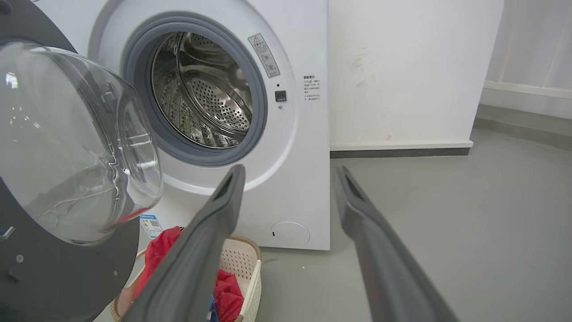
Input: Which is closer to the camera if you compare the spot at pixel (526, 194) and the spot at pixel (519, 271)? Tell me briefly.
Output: The spot at pixel (519, 271), it seems.
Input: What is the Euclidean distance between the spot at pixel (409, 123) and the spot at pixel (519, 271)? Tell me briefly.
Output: Approximately 65.7 cm.
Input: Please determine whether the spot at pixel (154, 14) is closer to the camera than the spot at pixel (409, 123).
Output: yes
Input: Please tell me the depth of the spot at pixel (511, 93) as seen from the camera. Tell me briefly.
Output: Somewhere near 117.6 cm.
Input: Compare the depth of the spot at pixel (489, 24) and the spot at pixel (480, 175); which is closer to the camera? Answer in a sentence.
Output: The spot at pixel (489, 24) is closer.
